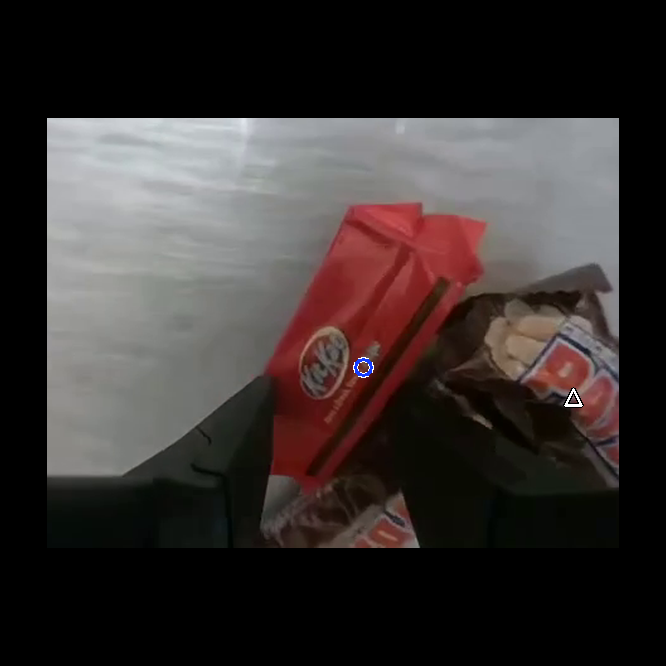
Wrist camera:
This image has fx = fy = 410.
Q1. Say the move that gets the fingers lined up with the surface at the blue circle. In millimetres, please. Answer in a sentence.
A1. To center the surface at the blue circle on the tool axis, the gripper moves 6 millimetres to the right and 11 millimetres up.

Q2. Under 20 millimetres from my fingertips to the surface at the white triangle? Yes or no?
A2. No.

